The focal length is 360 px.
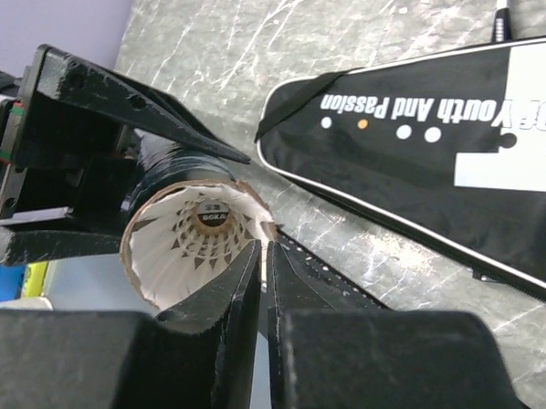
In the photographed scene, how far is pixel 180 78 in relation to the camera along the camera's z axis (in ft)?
1.794

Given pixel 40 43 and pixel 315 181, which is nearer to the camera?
pixel 315 181

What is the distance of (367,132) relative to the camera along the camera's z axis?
0.320 meters

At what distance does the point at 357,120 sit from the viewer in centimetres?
32.7

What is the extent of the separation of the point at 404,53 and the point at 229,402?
1.141ft

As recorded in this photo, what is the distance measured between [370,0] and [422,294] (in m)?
0.291

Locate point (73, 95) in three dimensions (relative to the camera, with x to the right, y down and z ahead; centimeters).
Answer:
(-9.5, -5.2, 17.0)

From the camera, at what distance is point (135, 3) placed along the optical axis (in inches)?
25.06

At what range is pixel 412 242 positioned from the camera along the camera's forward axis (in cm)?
32.4

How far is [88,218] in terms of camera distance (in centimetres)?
22.5

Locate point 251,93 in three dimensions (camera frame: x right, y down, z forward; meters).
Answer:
(-0.027, -0.140, 0.454)

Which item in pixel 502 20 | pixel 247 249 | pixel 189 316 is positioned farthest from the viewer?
pixel 502 20

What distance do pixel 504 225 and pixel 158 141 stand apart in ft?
0.816

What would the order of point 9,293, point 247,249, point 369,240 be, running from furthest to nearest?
point 9,293 > point 369,240 > point 247,249

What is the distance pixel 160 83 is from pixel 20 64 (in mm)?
250

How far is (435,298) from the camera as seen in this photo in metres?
0.309

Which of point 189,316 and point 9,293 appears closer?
point 189,316

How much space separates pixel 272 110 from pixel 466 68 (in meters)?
0.194

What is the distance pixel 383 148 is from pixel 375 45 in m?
0.117

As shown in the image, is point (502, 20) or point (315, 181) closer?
point (502, 20)

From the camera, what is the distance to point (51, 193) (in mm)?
215

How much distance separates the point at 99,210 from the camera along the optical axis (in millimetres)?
247

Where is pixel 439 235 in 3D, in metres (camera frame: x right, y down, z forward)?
(0.128, 0.023, 0.273)
